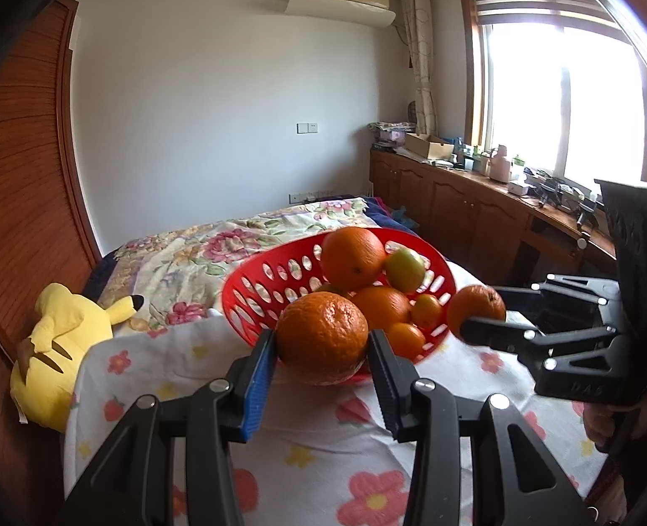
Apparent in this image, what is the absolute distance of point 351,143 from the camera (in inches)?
79.26

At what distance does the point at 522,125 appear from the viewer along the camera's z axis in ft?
3.799

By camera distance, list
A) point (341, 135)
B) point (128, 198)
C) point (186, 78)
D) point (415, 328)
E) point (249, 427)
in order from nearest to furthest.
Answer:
1. point (249, 427)
2. point (415, 328)
3. point (186, 78)
4. point (128, 198)
5. point (341, 135)

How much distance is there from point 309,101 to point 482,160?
1334mm

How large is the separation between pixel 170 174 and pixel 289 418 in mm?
1958

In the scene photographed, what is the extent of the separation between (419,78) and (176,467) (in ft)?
7.601

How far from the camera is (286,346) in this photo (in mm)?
107

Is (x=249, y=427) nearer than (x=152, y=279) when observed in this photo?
Yes

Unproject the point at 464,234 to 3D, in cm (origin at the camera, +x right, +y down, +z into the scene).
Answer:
(84.6, -17.9, 138.3)

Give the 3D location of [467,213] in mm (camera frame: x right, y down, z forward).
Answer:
(838, -294, 1321)

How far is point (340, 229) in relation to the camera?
0.950 ft

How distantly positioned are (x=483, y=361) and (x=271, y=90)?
2.007 meters

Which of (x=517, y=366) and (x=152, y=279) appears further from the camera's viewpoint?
(x=152, y=279)

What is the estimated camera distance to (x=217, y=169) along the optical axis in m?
1.739

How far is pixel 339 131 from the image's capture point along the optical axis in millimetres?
1924

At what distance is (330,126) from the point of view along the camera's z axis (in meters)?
1.882

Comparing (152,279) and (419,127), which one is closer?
(152,279)

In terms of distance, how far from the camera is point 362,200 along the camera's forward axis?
1432mm

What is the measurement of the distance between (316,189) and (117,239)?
1.776 metres

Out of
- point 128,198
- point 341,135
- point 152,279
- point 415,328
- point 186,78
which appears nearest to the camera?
point 415,328

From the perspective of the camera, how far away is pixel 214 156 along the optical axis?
5.515 ft

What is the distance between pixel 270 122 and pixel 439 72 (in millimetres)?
1410

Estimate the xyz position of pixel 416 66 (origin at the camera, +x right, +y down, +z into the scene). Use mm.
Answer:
(731, -1560, 1492)
